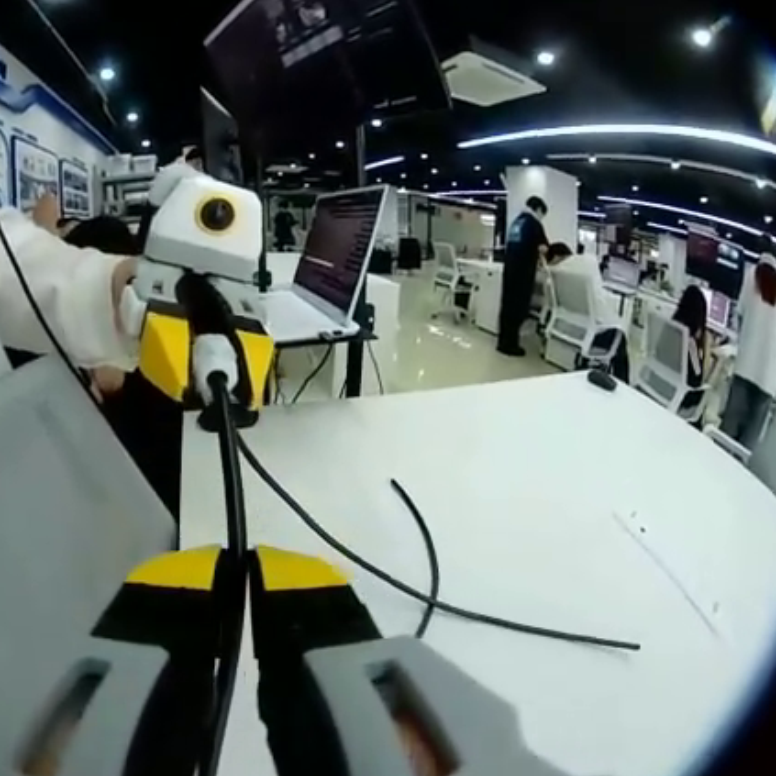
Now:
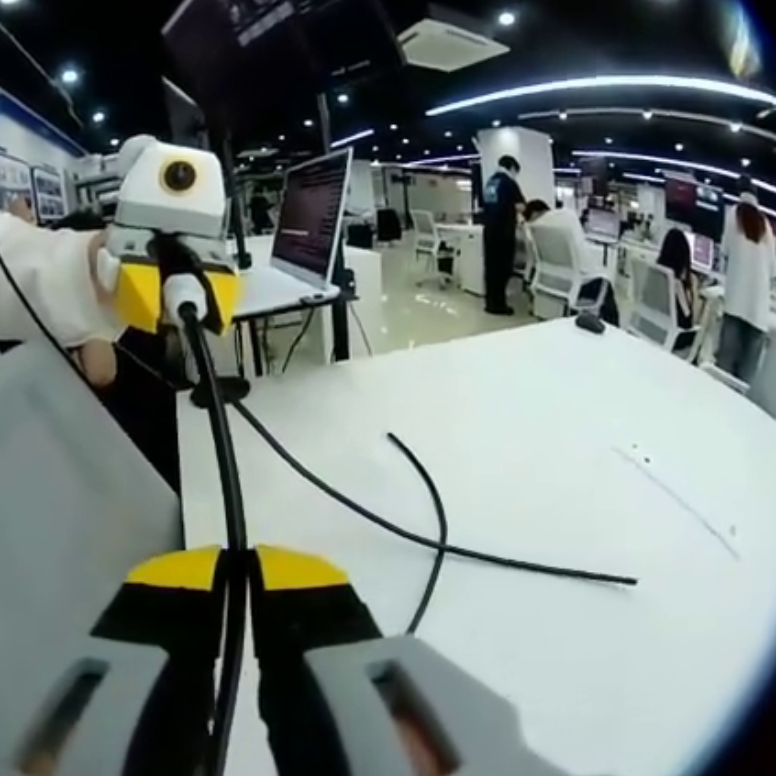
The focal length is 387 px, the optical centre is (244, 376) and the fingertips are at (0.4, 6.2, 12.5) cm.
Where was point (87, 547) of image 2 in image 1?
[85, 569]
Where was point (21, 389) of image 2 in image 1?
[31, 407]
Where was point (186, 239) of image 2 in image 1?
[217, 282]
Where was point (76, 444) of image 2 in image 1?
[81, 466]
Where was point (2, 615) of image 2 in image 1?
[0, 632]
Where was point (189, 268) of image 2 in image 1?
[221, 325]
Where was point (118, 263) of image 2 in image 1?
[144, 308]
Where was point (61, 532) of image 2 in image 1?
[61, 554]
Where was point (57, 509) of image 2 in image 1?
[59, 530]
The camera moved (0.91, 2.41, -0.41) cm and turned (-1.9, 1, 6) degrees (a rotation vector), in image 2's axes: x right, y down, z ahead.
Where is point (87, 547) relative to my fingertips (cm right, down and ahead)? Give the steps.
In image 1: (85, 569)
Lens distortion: too large to triangulate
Estimated depth ~ 26.9 cm
Right of the camera ~ -12.6 cm
Down from the camera ~ 13.7 cm
Offset = (right, down, depth) - fingertips = (-12.6, 13.7, 26.9) - (0.4, 6.2, 12.5) = (-13.0, 7.5, 14.4) cm
Would closing now pinch that exact spot? no
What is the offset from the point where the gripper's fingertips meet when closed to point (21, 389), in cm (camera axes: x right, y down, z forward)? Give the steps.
In image 1: (31, 407)
Lens distortion: too large to triangulate
Estimated depth ~ 28.6 cm
Right of the camera ~ -18.7 cm
Down from the camera ~ 1.1 cm
Offset = (right, down, depth) - fingertips = (-18.7, 1.1, 28.6) - (0.4, 6.2, 12.5) = (-19.1, -5.1, 16.1) cm
Would closing now pinch that exact spot? no
